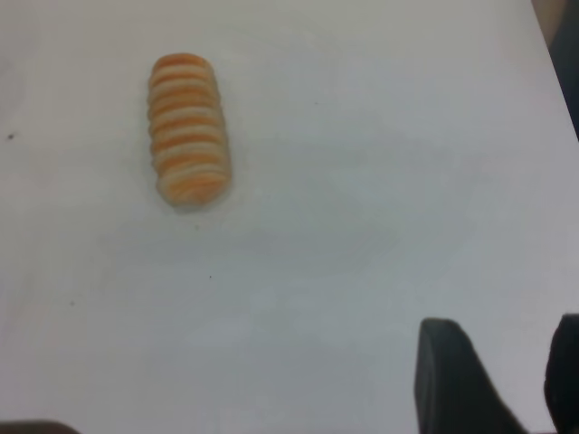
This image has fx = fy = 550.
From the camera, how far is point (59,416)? around 38.9 cm
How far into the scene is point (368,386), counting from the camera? around 40.3 cm
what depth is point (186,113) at around 45.7 cm
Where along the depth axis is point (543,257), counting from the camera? around 45.2 cm
